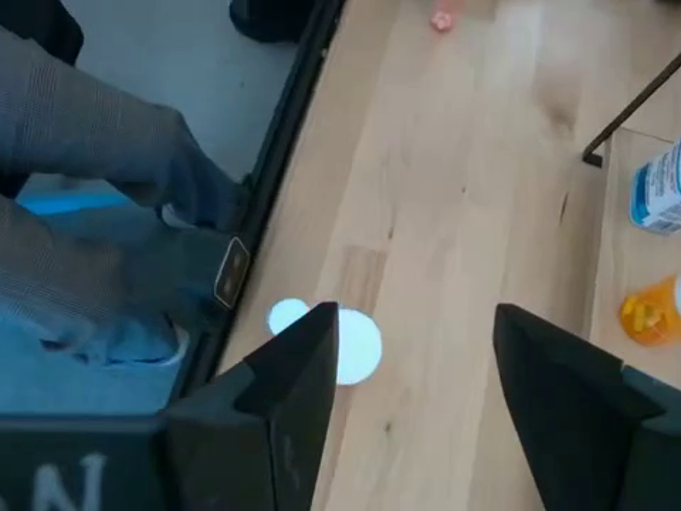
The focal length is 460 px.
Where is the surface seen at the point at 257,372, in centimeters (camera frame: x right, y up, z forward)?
(-1.3, -1.8, 7.3)

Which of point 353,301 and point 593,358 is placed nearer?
point 593,358

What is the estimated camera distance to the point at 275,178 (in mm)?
385

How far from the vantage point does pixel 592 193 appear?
0.386 m

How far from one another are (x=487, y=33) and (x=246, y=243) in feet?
1.016

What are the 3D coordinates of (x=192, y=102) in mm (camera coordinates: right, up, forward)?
(-351, 364, 1118)

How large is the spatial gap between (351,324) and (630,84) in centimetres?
37.4

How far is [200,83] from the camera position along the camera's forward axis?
1138 millimetres

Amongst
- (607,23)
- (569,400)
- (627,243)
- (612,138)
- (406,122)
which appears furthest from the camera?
(607,23)

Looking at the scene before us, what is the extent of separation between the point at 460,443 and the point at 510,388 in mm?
253

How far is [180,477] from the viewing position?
39mm

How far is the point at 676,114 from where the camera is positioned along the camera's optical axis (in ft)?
1.358

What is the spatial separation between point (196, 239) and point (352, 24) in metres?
0.269

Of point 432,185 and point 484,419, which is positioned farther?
point 432,185

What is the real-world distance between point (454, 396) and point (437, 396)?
0.042 ft

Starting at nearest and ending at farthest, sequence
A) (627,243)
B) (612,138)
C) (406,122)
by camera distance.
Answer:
(627,243) < (612,138) < (406,122)

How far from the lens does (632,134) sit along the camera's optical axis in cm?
35.3

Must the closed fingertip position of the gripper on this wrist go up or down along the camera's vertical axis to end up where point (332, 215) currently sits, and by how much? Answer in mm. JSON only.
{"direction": "up", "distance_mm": 51}

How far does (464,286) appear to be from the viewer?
1.175 feet

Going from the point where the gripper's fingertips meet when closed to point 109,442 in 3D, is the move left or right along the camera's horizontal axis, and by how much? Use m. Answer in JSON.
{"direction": "left", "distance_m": 0.035}

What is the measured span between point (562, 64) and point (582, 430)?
455 mm

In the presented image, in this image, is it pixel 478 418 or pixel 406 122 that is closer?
pixel 478 418

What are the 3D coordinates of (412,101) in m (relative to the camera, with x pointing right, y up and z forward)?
(0.065, 0.139, 0.411)

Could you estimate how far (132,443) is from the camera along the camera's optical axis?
35 mm

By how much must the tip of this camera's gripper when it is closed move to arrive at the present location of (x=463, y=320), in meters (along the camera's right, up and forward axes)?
(0.077, -0.032, 0.241)

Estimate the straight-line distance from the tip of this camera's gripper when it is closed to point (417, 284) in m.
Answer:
0.253

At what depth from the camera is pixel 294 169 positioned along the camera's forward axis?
0.389 meters
